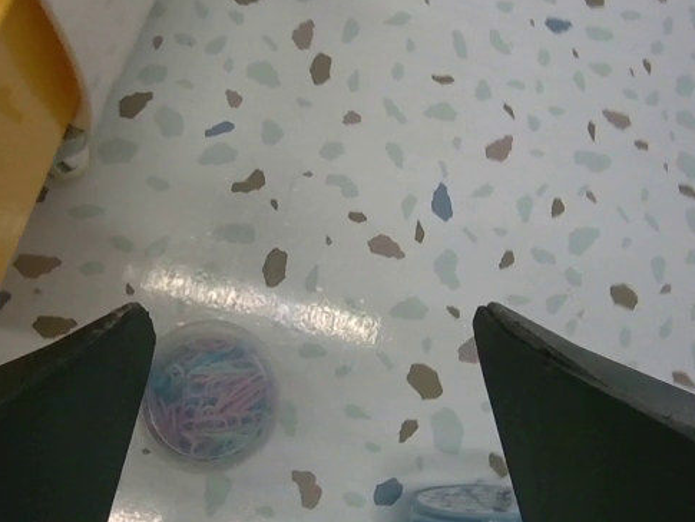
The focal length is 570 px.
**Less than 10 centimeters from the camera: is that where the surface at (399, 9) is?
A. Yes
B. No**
B. No

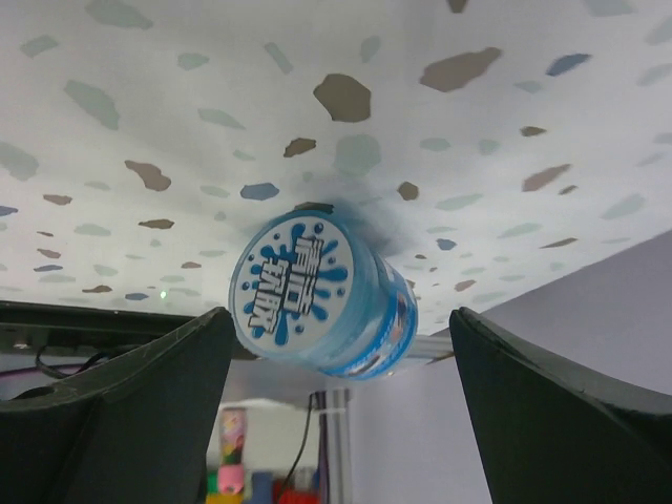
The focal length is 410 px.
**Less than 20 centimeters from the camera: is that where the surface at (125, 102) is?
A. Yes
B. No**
A. Yes

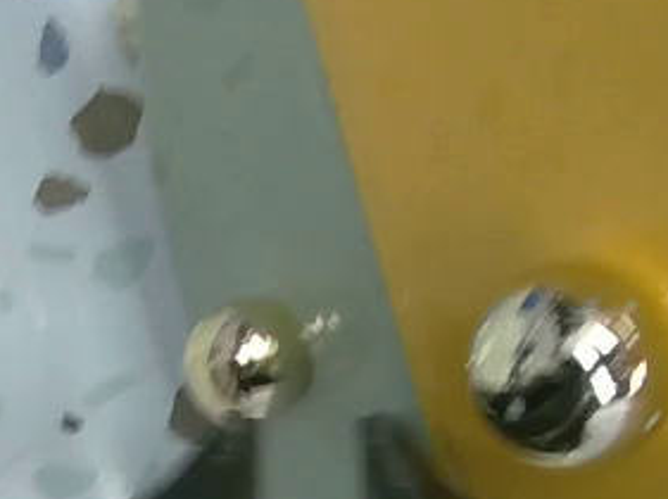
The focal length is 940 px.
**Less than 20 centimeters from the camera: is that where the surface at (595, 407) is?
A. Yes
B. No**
A. Yes

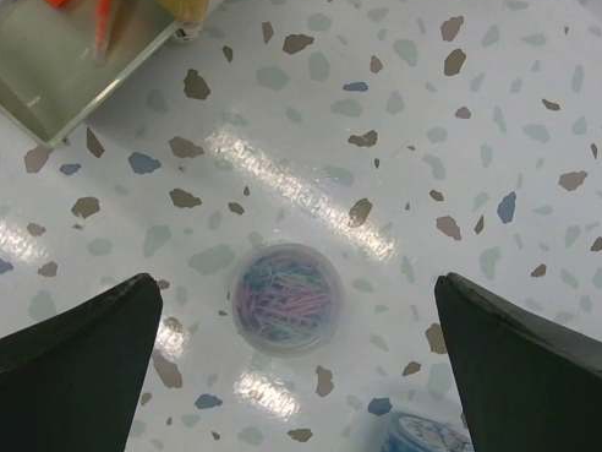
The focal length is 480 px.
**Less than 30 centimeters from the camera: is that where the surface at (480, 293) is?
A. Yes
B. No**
A. Yes

